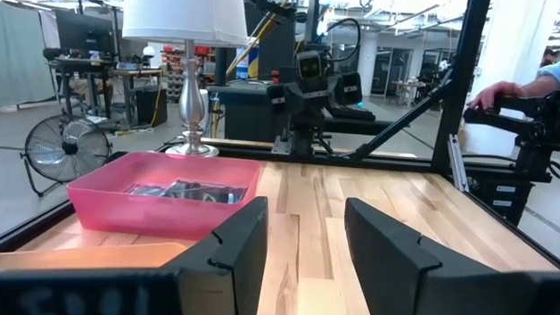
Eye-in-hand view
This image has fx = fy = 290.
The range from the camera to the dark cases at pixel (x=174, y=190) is 53.9 cm.
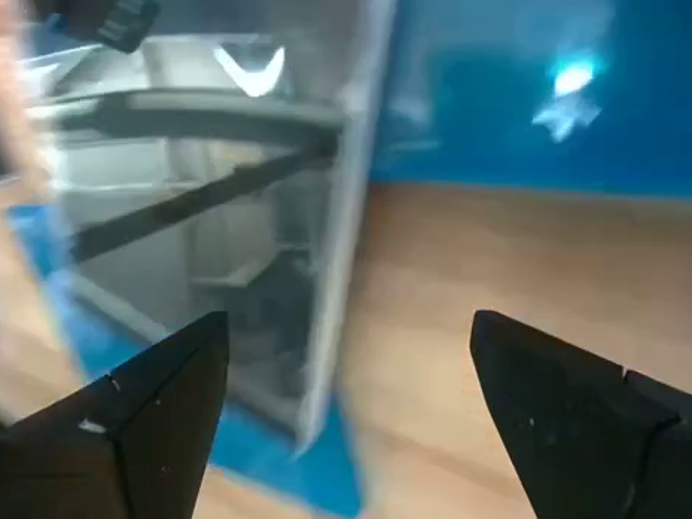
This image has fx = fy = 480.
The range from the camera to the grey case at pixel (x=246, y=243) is 17.1 cm.
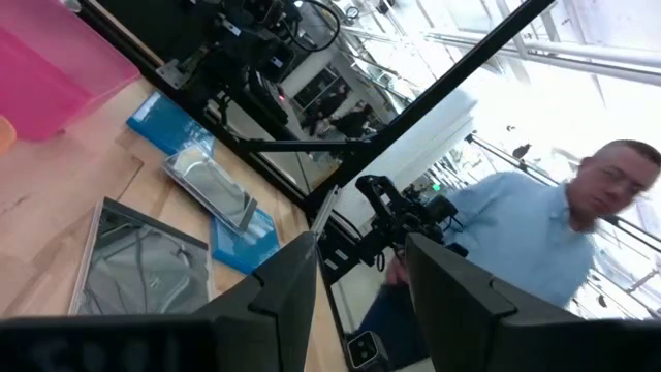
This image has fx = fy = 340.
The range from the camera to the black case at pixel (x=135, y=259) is 32.5 cm.
